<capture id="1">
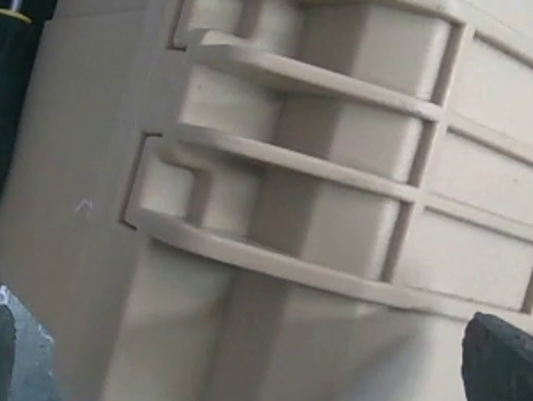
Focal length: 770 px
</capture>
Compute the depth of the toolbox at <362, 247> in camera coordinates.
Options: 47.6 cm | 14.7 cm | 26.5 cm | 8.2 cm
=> 14.7 cm
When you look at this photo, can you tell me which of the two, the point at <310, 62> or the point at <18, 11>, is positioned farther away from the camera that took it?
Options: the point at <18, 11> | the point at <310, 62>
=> the point at <18, 11>
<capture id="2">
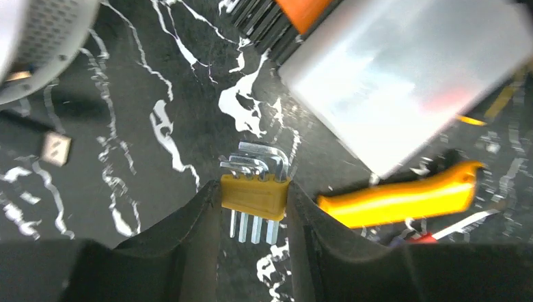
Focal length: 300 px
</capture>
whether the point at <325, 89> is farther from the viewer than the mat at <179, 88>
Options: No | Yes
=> No
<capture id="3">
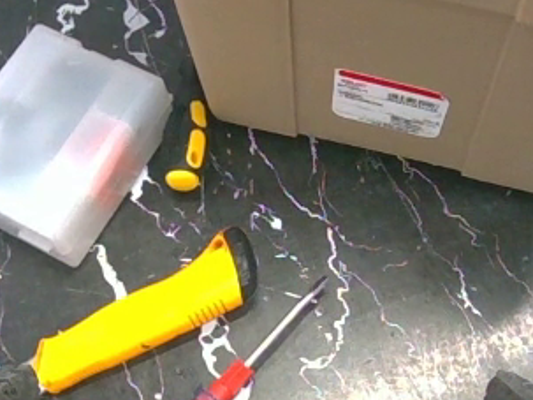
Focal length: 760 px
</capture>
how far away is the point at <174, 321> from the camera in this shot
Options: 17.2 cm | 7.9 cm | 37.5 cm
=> 37.5 cm
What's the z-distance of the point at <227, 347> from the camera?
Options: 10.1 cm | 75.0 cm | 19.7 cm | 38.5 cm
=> 38.5 cm
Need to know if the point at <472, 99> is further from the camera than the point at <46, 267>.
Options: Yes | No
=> No
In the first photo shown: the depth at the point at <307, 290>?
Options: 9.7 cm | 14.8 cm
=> 14.8 cm
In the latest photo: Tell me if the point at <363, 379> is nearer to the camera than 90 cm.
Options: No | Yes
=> Yes
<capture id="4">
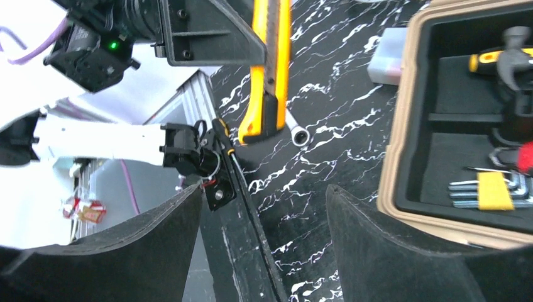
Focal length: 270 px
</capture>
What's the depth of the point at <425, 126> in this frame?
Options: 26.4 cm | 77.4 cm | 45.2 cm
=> 26.4 cm
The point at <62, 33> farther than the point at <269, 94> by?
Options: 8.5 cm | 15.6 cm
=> 8.5 cm
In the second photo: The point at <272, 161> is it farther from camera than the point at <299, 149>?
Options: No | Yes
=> No
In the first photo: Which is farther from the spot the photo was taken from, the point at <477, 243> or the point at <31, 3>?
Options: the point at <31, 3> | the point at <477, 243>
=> the point at <31, 3>
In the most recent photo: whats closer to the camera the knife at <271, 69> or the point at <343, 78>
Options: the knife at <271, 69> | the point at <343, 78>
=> the knife at <271, 69>
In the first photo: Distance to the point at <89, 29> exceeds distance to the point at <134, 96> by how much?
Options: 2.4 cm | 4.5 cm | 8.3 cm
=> 8.3 cm
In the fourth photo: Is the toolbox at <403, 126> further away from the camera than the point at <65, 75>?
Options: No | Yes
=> No
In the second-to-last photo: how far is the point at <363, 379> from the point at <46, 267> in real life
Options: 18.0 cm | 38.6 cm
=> 18.0 cm
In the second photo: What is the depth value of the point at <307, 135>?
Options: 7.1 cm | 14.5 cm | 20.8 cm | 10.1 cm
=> 20.8 cm
